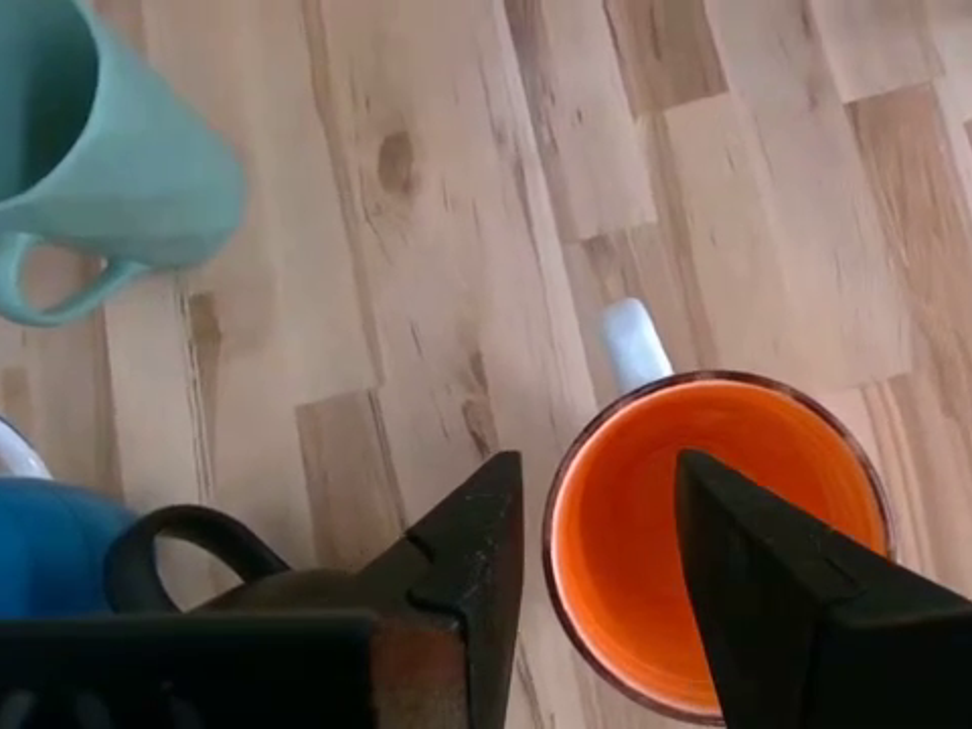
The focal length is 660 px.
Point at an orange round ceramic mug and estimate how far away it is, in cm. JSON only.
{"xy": [725, 414], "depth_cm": 18.1}
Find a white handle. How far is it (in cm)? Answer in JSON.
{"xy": [640, 363], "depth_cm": 18.6}
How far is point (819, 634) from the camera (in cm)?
6.2
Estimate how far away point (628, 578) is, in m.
0.19
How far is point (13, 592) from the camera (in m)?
0.21
